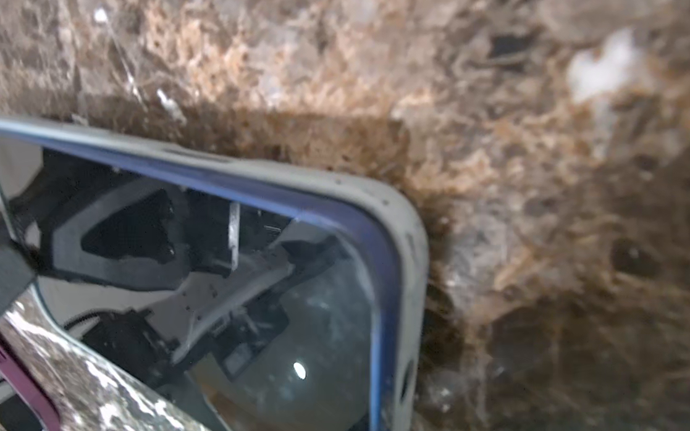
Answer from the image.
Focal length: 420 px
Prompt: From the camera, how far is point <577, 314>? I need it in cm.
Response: 6.8

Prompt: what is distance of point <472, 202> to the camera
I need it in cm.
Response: 7.3

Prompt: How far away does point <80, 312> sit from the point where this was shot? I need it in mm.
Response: 135

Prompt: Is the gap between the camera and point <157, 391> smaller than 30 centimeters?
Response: Yep

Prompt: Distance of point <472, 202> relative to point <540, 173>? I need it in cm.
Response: 1.2

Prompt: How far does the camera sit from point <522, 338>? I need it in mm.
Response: 74

